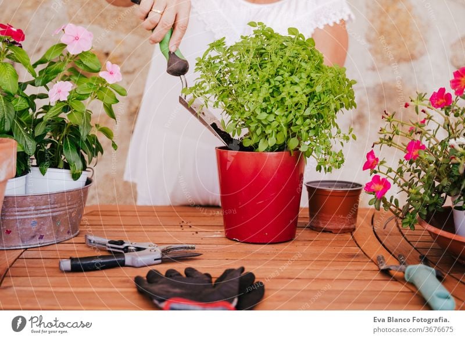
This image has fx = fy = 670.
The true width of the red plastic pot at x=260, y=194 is 14.9 centimetres.
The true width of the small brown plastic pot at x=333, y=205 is 9.4 centimetres.
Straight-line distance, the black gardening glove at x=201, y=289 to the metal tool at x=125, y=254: 15.2 centimetres.
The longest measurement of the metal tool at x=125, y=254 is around 20.7 centimetres.
